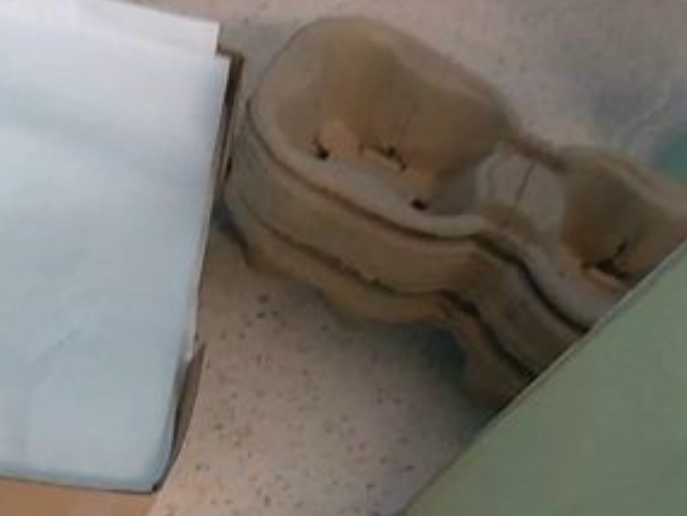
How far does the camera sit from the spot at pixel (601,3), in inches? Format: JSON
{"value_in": 26}
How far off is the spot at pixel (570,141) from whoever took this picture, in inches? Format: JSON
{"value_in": 22}
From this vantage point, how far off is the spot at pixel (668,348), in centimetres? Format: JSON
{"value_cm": 21}
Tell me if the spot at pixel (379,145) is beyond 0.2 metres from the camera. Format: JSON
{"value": true}
